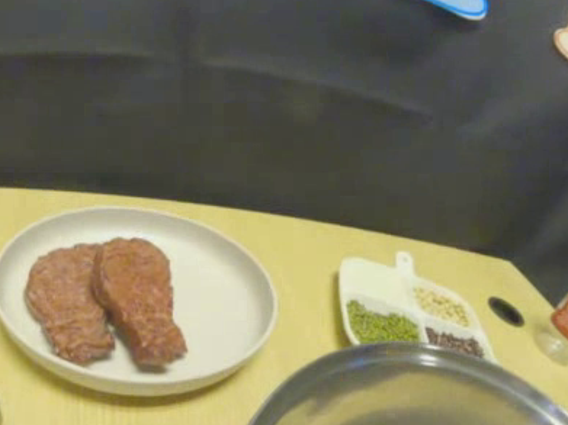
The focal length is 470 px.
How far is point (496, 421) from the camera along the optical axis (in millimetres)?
255

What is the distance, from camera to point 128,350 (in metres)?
0.275

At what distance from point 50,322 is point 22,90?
0.302 m

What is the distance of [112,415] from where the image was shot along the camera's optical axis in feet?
0.750

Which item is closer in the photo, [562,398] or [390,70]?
[562,398]

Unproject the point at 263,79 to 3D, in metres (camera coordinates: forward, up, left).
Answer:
(0.492, 0.168, 0.016)

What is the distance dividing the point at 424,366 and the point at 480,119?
467 millimetres

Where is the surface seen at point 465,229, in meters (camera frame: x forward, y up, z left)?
(0.701, -0.016, -0.287)

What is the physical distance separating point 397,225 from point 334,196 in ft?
0.386

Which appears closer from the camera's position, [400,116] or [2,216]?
[2,216]

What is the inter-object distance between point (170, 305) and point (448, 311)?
305 mm

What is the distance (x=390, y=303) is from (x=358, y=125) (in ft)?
0.816

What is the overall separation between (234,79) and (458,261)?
43.1 centimetres

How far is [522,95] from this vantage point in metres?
0.589

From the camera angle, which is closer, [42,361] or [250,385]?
[42,361]

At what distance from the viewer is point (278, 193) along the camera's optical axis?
580mm

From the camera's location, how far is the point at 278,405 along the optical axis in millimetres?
191

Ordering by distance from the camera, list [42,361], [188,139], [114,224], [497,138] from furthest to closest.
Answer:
[497,138] > [188,139] > [114,224] > [42,361]

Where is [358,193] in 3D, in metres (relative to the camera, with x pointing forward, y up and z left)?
(0.612, 0.031, -0.098)

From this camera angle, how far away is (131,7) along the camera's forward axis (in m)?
0.407

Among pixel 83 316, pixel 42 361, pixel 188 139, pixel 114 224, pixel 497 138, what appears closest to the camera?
pixel 42 361

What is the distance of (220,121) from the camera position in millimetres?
504

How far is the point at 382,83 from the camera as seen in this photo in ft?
1.761
